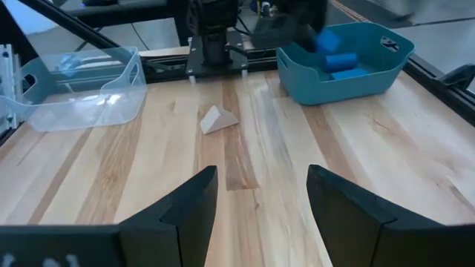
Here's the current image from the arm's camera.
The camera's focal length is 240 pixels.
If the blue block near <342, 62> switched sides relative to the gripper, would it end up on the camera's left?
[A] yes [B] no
[A]
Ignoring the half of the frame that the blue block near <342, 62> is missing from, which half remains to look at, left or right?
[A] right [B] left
[A]
